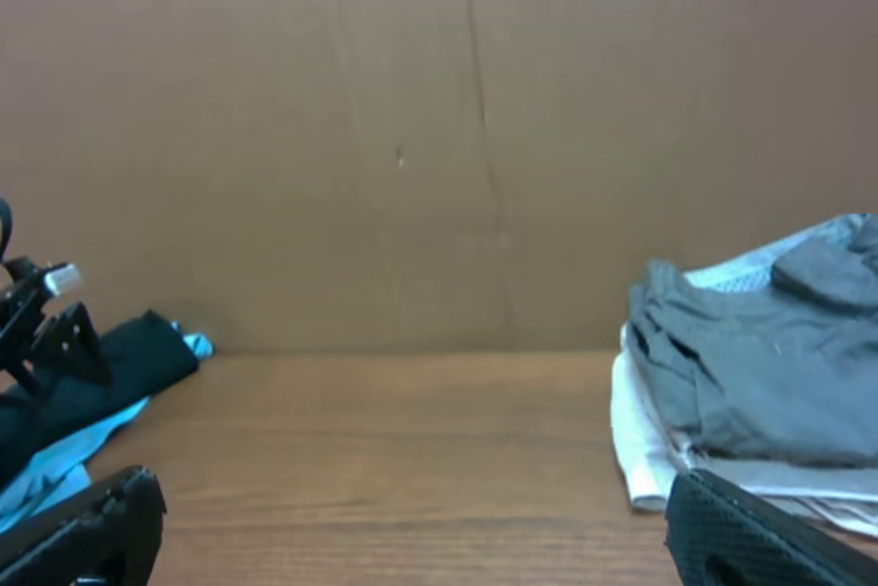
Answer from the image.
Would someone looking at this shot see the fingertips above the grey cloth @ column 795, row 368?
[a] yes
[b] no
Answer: b
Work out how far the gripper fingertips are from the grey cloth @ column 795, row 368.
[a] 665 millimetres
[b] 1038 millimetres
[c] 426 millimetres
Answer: c
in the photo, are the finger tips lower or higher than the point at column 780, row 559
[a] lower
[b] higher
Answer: b
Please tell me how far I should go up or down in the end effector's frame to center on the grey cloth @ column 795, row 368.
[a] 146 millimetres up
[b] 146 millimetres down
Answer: b
